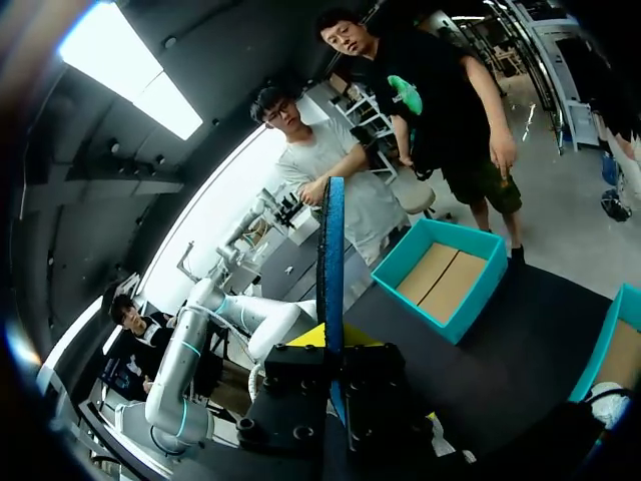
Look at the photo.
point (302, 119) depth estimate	14 feet.
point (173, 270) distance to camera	13 feet.
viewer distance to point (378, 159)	12 feet.
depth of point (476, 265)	2 feet.
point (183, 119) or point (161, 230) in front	Point (183, 119).
